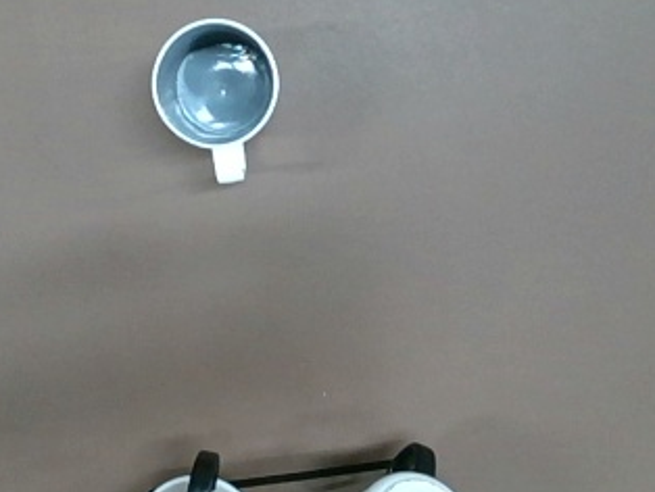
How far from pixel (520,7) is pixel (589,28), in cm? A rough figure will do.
5 cm
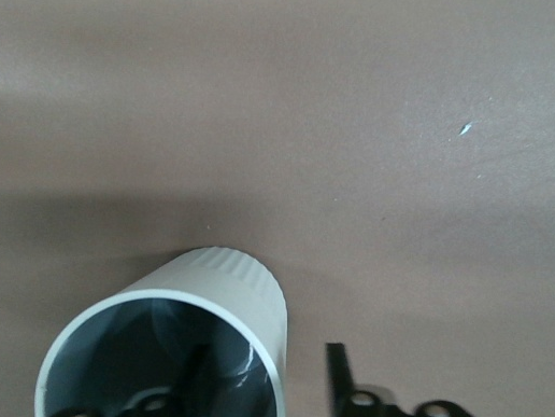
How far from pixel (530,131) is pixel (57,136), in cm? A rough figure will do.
24 cm
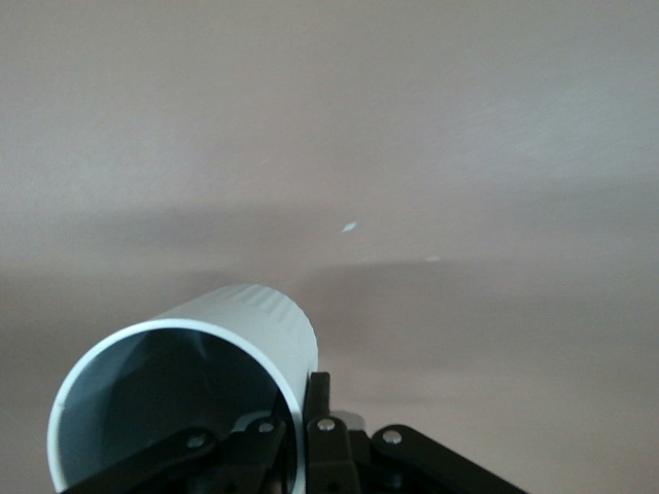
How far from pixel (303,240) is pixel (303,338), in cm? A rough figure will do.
10 cm
